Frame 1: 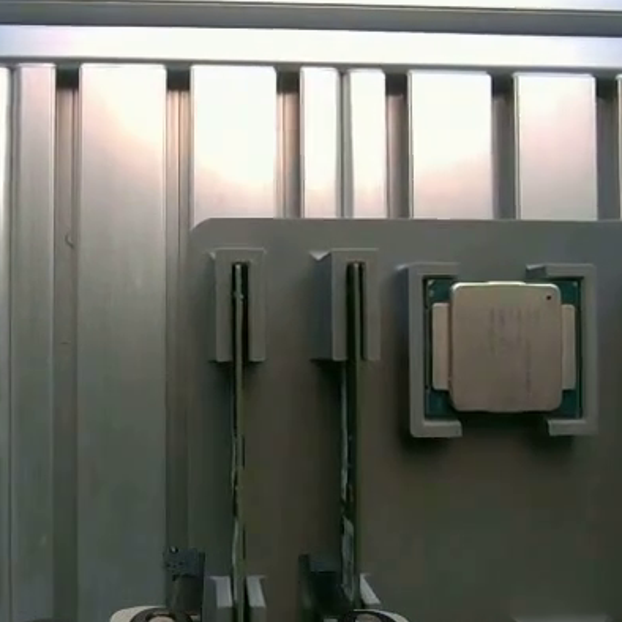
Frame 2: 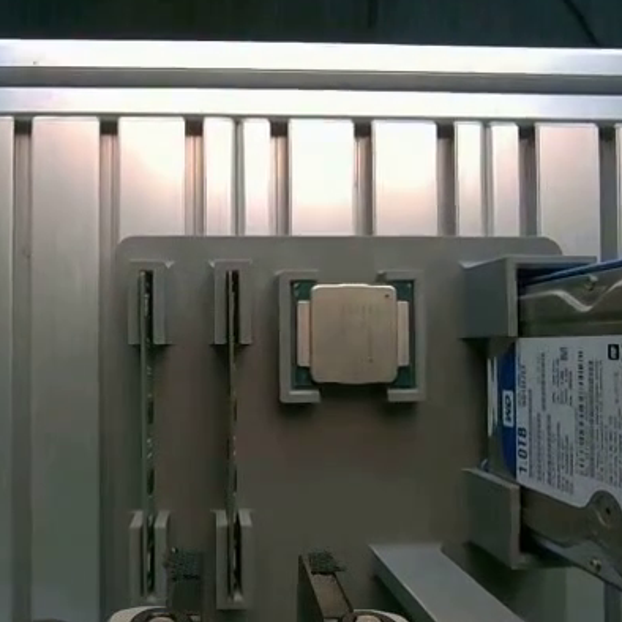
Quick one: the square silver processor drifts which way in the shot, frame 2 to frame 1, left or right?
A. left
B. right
B. right
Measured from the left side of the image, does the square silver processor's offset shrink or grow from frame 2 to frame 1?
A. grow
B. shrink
A. grow
